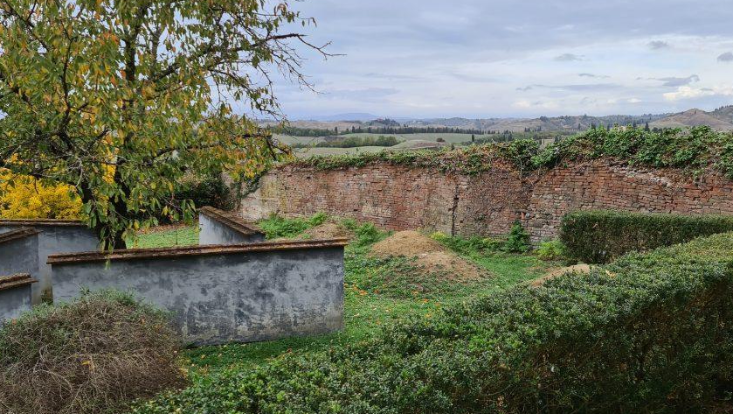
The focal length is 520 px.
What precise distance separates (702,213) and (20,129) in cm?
1262

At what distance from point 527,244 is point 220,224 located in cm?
825

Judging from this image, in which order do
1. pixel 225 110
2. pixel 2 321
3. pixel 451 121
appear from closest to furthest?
1. pixel 2 321
2. pixel 225 110
3. pixel 451 121

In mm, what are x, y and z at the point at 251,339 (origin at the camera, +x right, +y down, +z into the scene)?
(-1427, 1642, 6659)

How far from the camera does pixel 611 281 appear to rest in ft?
12.8

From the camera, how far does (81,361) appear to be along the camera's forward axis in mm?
3914

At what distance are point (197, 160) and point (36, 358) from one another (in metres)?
3.48

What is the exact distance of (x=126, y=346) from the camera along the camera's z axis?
4.18m

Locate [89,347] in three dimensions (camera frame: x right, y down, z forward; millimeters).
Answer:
(-2081, 1053, 4104)

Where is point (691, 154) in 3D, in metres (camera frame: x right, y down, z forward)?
(7.39, -1.19, 11.50)

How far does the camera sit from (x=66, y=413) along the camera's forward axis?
142 inches

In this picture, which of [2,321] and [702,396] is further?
[2,321]

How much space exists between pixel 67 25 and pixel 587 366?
20.7 feet

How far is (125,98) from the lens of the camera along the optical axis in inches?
242

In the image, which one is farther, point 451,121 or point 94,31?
point 451,121

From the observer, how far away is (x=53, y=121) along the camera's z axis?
19.7 feet

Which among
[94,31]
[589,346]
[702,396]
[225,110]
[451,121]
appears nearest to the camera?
[589,346]

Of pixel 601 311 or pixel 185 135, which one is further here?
pixel 185 135

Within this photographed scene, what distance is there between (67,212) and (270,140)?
351 inches

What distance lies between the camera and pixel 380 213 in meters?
17.5

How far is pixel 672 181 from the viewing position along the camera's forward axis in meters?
11.8

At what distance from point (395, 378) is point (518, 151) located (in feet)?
42.1

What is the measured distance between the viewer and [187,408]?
2436 mm
